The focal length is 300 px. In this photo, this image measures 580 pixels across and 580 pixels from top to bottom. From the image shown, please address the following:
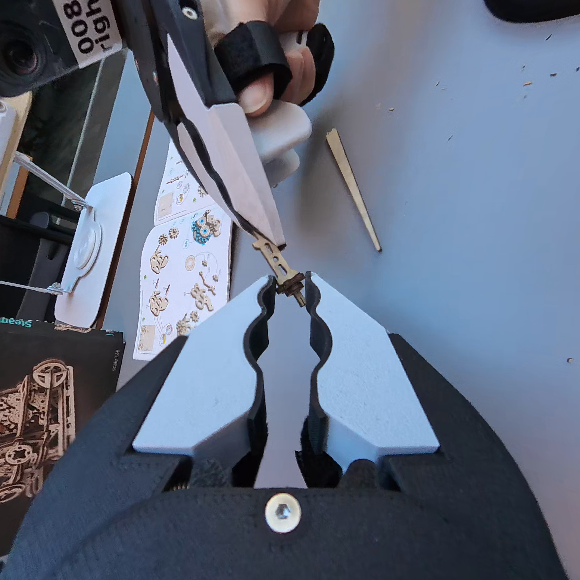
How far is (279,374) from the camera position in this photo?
0.663 ft

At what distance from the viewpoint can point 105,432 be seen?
0.217 feet

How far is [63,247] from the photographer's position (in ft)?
3.883

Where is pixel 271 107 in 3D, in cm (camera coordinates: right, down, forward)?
(-0.9, -9.3, 16.0)

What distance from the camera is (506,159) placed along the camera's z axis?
15.2cm

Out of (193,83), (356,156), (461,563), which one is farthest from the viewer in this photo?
(356,156)

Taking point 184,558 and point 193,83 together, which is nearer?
point 184,558

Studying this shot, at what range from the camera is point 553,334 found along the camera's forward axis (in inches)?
4.88

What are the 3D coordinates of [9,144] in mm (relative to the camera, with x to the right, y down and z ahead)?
(-288, -148, 320)

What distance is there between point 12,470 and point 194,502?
325mm

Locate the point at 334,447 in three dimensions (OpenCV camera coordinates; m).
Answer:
(0.011, 0.038, 0.070)

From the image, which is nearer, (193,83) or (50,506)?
(50,506)

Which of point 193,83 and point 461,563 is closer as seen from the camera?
point 461,563

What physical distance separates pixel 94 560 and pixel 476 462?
0.226 feet

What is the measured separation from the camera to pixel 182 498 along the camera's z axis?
0.166 feet

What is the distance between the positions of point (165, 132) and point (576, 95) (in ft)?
1.324

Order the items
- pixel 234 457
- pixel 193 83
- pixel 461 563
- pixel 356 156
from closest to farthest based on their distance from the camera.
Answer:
pixel 461 563
pixel 234 457
pixel 193 83
pixel 356 156

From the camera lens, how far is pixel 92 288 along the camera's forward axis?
1.369ft

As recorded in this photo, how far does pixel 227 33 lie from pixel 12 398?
318 mm

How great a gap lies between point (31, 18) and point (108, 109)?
3913 millimetres

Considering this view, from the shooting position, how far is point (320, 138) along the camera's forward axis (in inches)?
9.11

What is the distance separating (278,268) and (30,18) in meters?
0.164

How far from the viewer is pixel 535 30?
158 millimetres
